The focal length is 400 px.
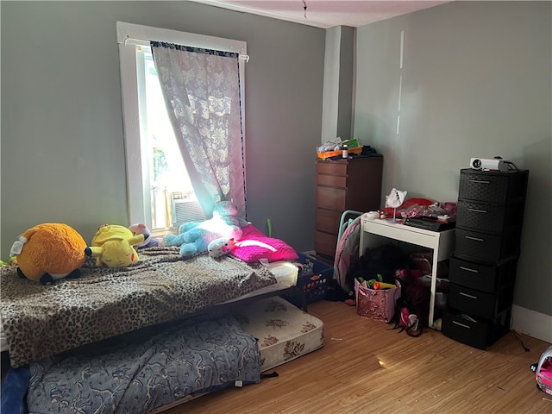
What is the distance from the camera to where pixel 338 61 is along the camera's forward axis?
3.77m

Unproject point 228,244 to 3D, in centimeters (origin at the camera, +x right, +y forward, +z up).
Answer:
(-34, 288, -27)

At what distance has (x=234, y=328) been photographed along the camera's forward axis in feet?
7.95

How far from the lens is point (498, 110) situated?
282cm

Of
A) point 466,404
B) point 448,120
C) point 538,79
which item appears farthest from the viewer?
point 448,120

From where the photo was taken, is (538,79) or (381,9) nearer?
(538,79)

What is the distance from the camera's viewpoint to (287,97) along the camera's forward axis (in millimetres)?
3717

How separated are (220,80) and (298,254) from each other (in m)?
1.59

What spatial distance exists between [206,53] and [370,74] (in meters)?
1.52

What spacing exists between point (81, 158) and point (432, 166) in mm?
2678

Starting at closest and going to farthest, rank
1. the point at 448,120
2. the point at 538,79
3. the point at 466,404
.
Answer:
the point at 466,404 → the point at 538,79 → the point at 448,120

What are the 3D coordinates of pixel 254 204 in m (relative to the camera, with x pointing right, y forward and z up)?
(-0.20, 3.67, 0.02)

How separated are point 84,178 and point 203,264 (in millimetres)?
1051

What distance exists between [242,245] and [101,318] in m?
1.14

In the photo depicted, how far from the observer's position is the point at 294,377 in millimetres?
2309

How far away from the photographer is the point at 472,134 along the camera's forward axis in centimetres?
300

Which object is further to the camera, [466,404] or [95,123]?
[95,123]

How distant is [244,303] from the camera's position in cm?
252

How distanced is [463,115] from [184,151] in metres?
2.15

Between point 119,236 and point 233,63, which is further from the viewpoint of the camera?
point 233,63

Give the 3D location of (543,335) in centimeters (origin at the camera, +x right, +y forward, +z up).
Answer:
(180, 271, -87)

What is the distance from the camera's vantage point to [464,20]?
2.97 metres

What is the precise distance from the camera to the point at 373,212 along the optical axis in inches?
130
